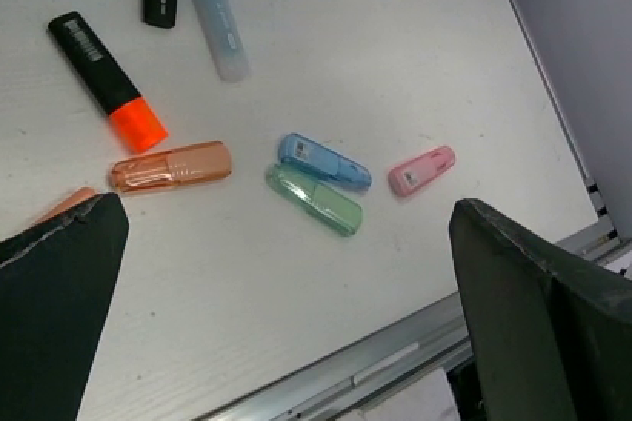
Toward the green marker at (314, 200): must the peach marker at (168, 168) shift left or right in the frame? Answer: Right.
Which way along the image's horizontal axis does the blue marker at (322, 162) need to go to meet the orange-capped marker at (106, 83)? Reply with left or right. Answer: Left.
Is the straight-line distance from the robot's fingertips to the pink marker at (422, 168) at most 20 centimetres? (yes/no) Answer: No.
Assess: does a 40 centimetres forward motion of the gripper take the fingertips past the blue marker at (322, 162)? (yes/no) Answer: Yes.
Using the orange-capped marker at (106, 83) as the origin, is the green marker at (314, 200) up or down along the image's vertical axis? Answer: Down.
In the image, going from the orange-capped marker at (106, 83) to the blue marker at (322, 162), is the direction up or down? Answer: Down.
